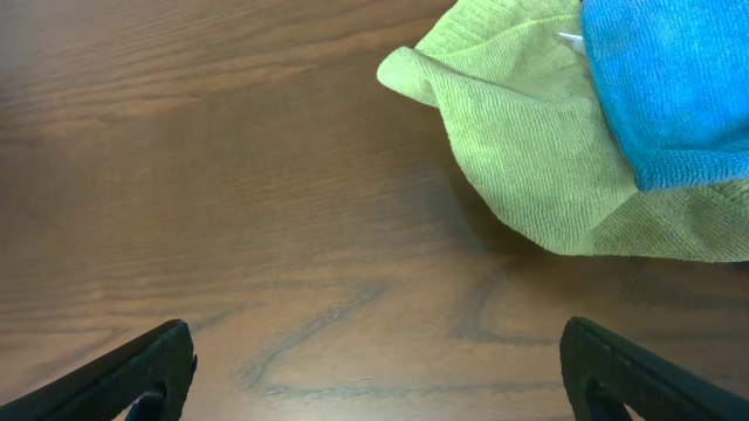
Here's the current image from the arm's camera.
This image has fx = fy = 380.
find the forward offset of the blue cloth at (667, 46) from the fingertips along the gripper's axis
141 mm
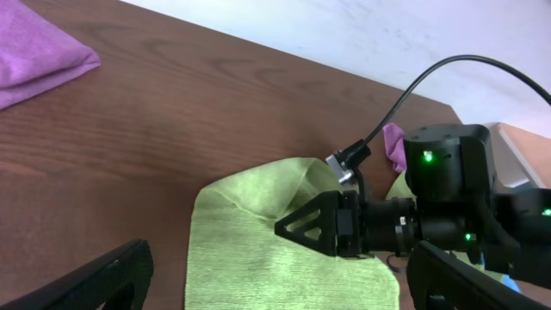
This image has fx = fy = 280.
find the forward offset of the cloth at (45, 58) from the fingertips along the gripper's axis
247 mm
